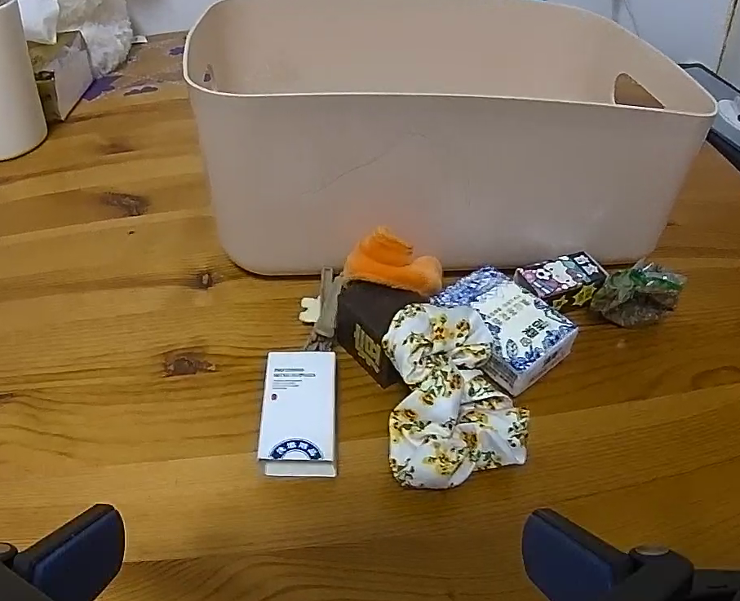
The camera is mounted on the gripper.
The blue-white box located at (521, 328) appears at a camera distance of 29.0 cm.
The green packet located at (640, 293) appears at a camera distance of 30.0 cm.
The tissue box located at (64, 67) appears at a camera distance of 48.8 cm.
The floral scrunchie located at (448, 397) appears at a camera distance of 24.1 cm.
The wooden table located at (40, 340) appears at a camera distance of 29.8 cm.
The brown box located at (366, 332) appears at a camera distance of 27.7 cm.
